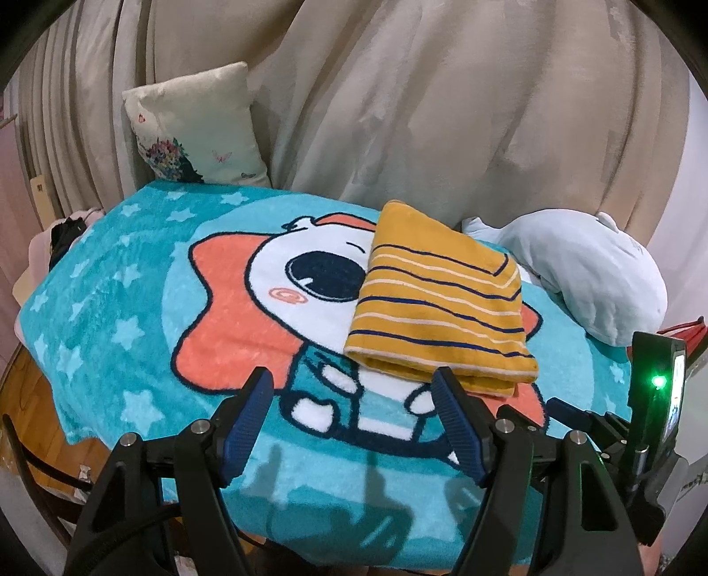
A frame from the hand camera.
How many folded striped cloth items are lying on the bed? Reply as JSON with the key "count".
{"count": 1}

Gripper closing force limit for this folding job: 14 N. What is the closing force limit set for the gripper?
The gripper's closing force limit is 14 N.

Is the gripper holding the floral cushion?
No, it isn't.

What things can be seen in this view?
A bed with a cartoon blanket, a folded striped garment, a floral cushion, a pale plush toy, beige curtains and black gripper parts.

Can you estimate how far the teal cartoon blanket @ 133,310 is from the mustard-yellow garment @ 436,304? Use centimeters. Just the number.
38

